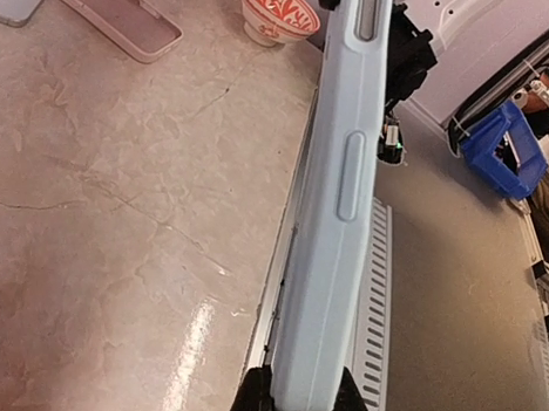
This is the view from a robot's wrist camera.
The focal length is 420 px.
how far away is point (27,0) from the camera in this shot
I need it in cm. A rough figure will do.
30
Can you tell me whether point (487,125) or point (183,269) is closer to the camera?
point (183,269)
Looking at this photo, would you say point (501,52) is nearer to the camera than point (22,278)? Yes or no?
No.
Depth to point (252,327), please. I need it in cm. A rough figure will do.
28
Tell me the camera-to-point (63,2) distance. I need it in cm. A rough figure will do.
34
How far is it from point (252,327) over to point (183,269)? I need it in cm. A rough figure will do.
6
